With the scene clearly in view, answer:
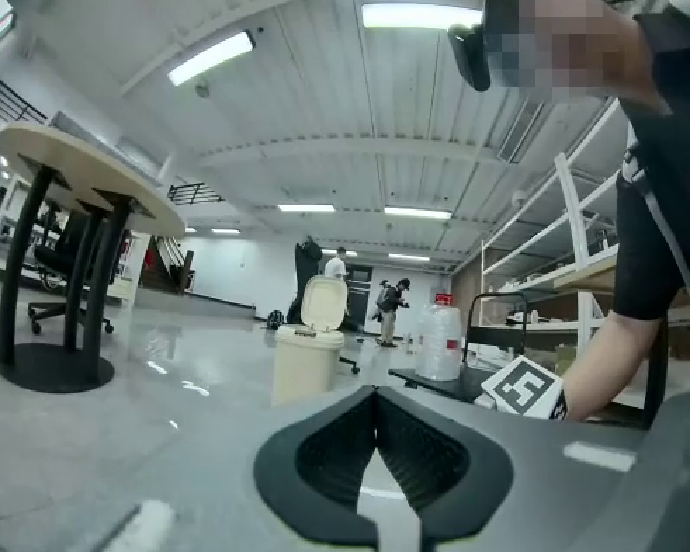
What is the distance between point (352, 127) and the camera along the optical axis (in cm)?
253.5

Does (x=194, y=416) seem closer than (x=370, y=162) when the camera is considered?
Yes

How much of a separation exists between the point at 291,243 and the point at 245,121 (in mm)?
3353

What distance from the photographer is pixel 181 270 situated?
5.378 m

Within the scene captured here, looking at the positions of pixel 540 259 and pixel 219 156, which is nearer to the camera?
pixel 540 259

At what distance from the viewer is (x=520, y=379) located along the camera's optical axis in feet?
0.570

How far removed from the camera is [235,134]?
2.867 meters

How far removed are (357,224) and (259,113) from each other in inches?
129.57

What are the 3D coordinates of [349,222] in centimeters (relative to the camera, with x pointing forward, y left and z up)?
(521.3, -9.3, 133.3)

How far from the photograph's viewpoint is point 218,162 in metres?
3.295

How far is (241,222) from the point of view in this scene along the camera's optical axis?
5.736 metres

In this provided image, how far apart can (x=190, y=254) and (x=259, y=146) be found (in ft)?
13.427

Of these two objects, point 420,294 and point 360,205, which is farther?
point 420,294

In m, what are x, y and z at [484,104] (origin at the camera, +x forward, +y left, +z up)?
(1.668, -1.467, 1.924)

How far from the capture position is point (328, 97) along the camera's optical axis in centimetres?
213.0

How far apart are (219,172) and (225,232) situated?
241.2 cm

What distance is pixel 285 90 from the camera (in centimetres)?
207.9

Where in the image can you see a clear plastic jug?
[439,343]
